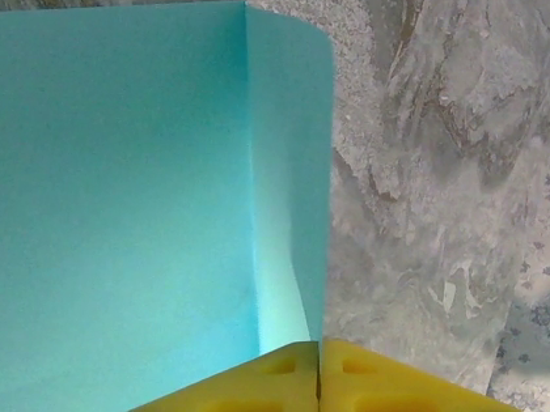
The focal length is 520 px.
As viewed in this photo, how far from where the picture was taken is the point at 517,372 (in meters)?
0.640

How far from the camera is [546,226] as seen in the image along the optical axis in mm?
619

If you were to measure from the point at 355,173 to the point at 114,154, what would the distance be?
0.121m

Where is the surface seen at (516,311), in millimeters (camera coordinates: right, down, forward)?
(308, 135, 642)

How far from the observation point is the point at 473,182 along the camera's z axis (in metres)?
0.345

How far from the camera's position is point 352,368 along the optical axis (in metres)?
0.081

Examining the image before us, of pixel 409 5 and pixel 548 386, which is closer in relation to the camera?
pixel 409 5

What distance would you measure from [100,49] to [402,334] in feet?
0.848

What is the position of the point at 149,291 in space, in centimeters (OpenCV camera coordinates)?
(-3.4, 2.3, 14.3)

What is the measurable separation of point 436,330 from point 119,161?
0.305 metres

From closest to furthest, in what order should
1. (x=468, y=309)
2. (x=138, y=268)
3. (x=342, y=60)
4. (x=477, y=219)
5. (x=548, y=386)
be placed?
(x=138, y=268)
(x=342, y=60)
(x=477, y=219)
(x=468, y=309)
(x=548, y=386)

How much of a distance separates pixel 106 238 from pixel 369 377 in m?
0.078

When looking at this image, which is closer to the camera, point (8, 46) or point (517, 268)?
point (8, 46)

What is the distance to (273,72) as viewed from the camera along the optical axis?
121 mm

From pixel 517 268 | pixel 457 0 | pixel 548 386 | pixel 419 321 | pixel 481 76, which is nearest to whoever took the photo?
pixel 457 0

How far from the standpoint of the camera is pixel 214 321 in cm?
16.5

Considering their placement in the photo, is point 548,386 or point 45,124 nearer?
point 45,124

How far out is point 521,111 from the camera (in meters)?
0.393

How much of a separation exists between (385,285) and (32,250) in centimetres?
19.8

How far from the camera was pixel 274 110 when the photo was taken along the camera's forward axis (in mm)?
125

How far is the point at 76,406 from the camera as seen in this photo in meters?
0.138

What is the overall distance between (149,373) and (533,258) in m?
0.598

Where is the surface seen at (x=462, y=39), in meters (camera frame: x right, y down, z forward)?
(0.103, -0.091, 0.270)
